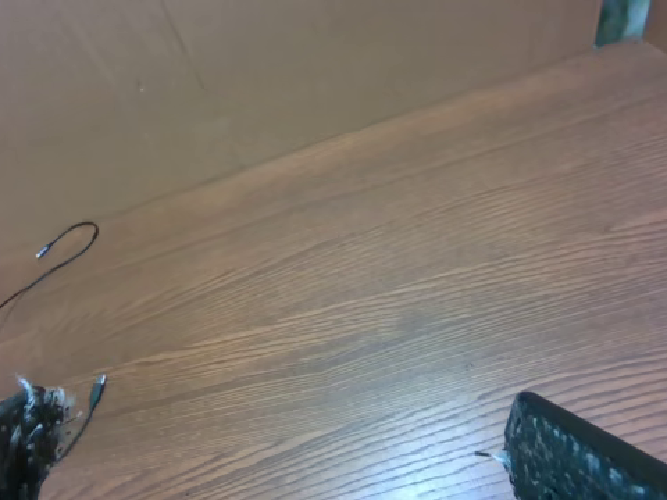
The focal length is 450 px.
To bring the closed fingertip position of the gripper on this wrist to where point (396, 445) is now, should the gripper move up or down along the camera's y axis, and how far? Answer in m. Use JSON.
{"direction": "down", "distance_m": 0.173}

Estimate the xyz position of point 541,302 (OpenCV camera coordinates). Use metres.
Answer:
(0.241, 0.061, 0.551)

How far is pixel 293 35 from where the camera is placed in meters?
0.72

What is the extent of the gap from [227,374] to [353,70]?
1.773ft

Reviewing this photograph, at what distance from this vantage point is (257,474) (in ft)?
1.64

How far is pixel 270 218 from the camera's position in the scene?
0.77m

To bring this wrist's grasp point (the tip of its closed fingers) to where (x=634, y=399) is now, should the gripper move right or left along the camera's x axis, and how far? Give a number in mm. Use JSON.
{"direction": "right", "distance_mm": 299}

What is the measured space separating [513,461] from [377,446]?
1.405ft

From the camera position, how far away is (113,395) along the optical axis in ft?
2.02

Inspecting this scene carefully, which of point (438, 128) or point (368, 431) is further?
point (438, 128)

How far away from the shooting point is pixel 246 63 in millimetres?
736

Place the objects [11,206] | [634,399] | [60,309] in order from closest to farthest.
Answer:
[634,399], [60,309], [11,206]

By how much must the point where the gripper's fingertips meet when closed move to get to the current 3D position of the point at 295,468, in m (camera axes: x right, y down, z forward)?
(-0.033, 0.207, 0.401)

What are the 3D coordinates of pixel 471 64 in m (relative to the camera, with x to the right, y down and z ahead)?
(0.239, -0.324, 0.810)

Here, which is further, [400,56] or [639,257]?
[400,56]

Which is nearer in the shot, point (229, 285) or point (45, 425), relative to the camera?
point (45, 425)

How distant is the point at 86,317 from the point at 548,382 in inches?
26.86

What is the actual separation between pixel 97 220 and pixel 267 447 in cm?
63.9

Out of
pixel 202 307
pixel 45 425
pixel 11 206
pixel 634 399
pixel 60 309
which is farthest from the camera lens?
pixel 11 206

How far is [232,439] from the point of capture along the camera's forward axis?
0.53 meters

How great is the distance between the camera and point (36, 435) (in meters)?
0.08

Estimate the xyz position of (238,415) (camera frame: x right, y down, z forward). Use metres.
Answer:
(-0.118, 0.206, 0.550)

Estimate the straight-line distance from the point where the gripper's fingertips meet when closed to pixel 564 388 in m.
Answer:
0.47

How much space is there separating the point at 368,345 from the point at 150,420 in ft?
1.00

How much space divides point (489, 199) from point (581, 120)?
0.681ft

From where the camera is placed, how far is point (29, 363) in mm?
694

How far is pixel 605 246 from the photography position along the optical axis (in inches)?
22.74
